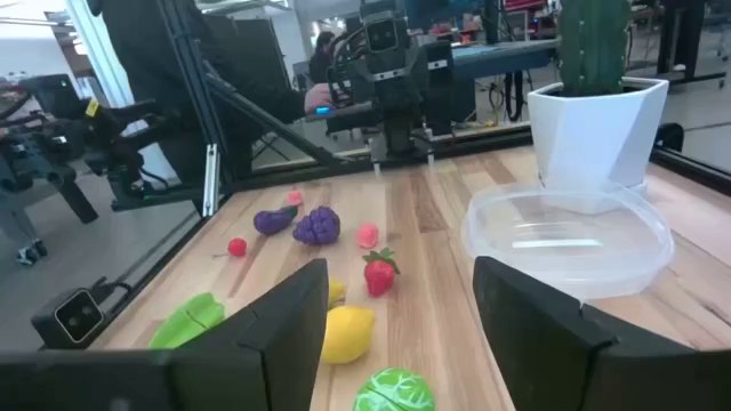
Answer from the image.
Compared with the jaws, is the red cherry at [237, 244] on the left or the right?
Left.
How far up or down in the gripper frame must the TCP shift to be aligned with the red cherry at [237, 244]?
172 millimeters down.
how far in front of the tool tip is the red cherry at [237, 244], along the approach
About 365 millimeters.
